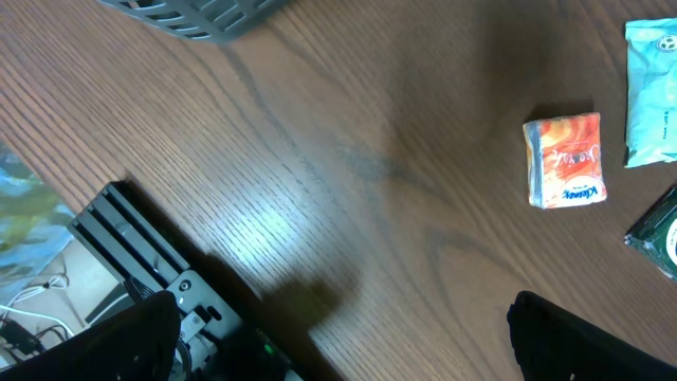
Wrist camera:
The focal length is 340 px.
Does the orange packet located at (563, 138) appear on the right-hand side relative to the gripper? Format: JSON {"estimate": true}
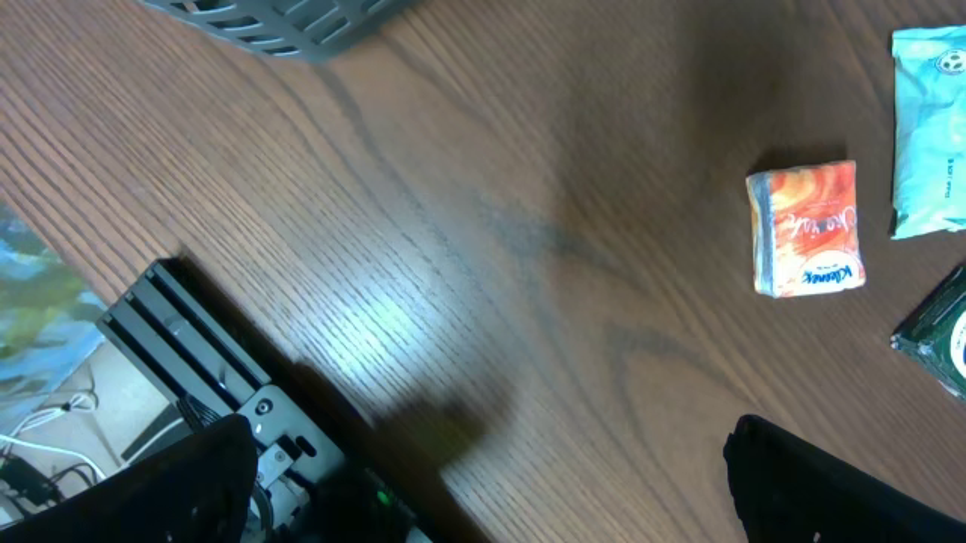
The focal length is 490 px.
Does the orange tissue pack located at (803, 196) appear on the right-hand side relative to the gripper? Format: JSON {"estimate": true}
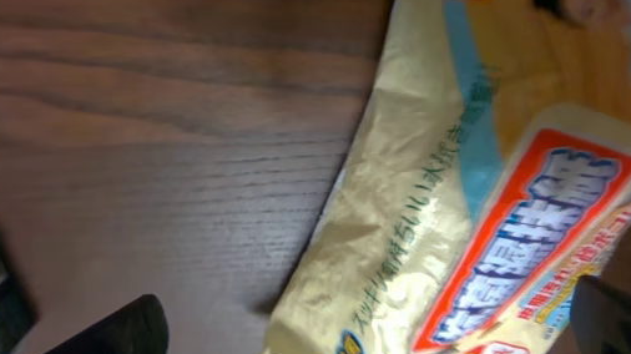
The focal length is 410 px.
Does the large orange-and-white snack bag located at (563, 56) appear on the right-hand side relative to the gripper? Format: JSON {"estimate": true}
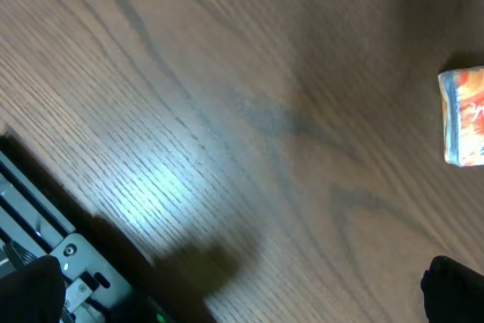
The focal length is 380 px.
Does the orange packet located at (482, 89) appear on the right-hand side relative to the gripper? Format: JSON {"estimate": true}
